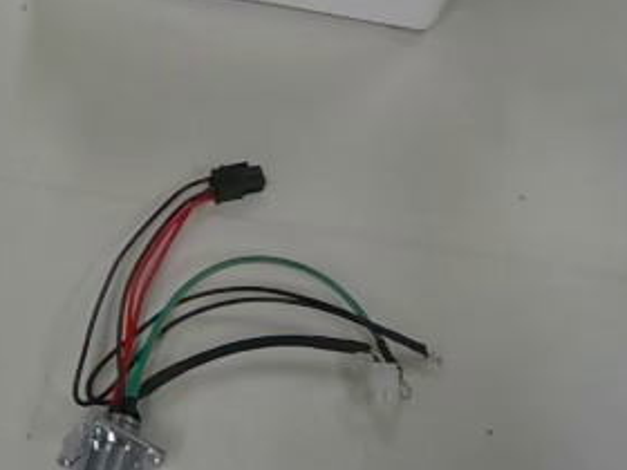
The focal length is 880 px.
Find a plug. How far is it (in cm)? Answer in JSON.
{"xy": [236, 182], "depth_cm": 42.4}
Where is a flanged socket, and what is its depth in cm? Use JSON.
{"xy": [104, 462], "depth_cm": 32.7}
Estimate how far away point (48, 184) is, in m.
0.42
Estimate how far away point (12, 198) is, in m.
0.41
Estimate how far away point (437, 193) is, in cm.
45.2
